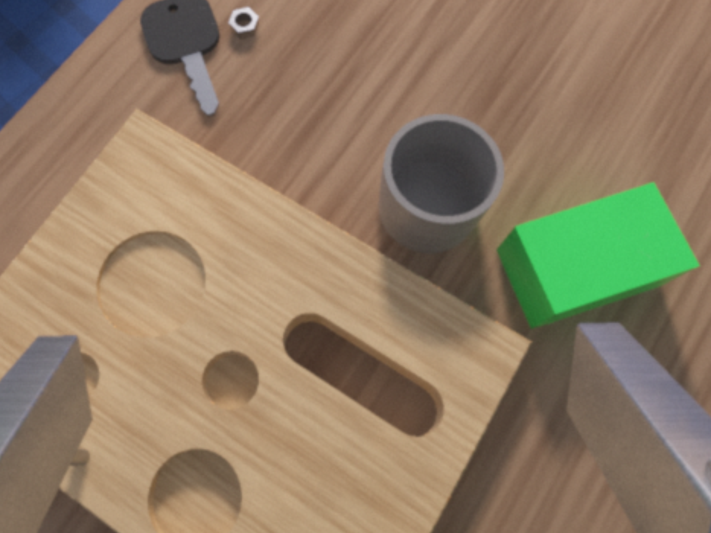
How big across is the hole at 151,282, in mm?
approximately 34 mm
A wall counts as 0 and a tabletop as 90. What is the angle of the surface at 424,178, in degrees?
approximately 90°
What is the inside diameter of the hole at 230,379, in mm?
approximately 17 mm
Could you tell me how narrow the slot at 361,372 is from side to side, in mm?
approximately 16 mm
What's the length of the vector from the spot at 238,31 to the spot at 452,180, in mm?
approximately 96 mm
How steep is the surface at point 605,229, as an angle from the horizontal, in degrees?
approximately 0°
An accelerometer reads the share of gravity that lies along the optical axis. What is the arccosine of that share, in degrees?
approximately 16°
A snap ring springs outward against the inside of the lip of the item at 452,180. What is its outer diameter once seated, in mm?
approximately 31 mm
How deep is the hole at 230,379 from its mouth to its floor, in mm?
approximately 8 mm
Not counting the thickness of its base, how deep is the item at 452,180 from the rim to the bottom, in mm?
approximately 28 mm
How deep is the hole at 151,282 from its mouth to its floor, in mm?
approximately 3 mm
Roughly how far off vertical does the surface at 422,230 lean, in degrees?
approximately 1°
